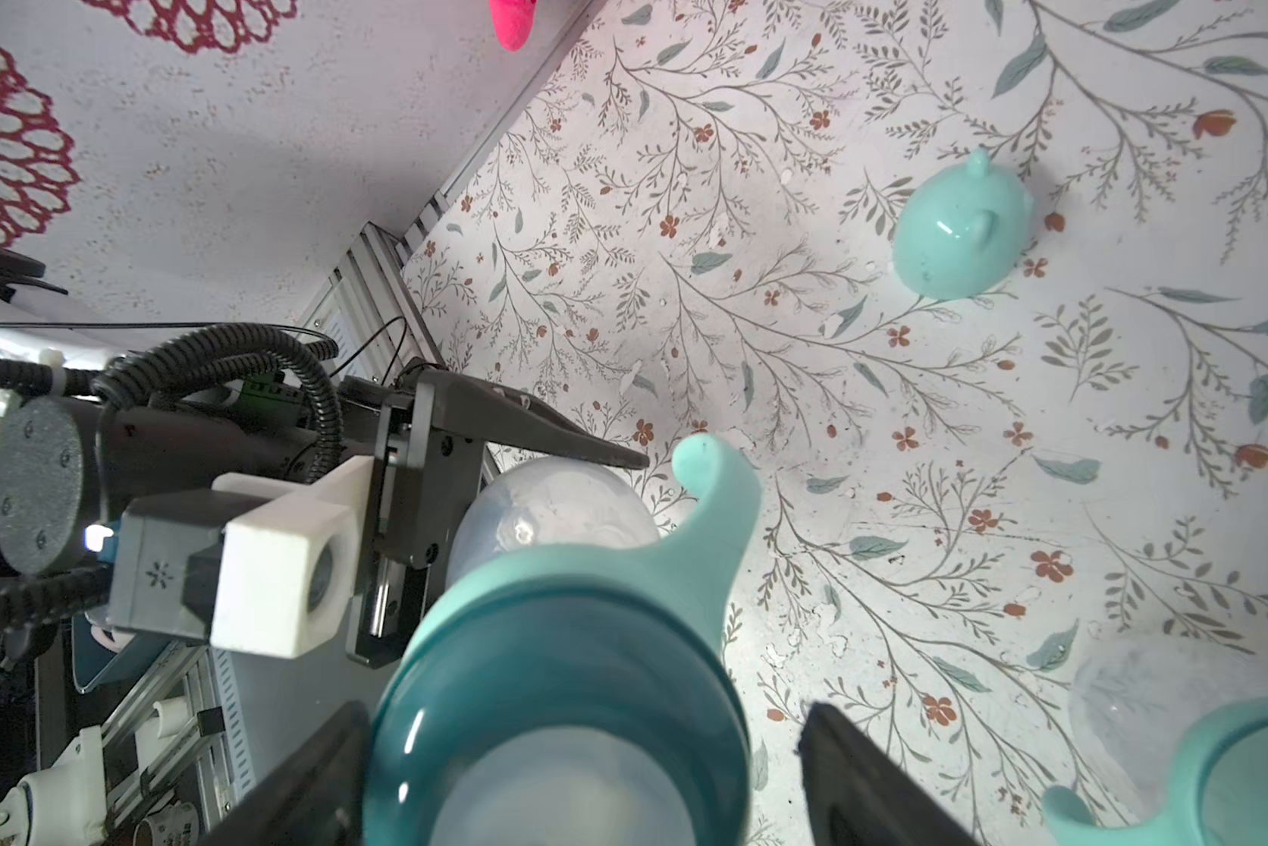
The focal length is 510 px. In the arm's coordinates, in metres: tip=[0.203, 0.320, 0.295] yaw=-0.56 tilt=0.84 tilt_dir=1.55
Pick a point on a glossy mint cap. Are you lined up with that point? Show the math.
Glossy mint cap: at (960, 238)
Spot straight below the gripper: (804, 623)
Offset right in the picture ≈ 0.104 m
Offset up in the picture ≈ 0.196 m
Picture right, in the arm's axes = (cos(yaw), sin(yaw)) = (cos(-0.56), sin(-0.56)) = (0.847, -0.531)
Picture up, in the arm's axes = (-sin(yaw), cos(yaw)) = (0.531, 0.847)
Move = offset right × picture right + offset up × picture up = 0.104 × (0.847, -0.531) + 0.196 × (0.531, 0.847) = (0.192, 0.111) m
Goal = tip + move = (0.203, 0.320) + (0.192, 0.111) = (0.395, 0.431) m
Length of the move = √(0.192² + 0.111²) = 0.222 m
Lined up (within 0.02 m)? 0.222 ≥ 0.02, so no
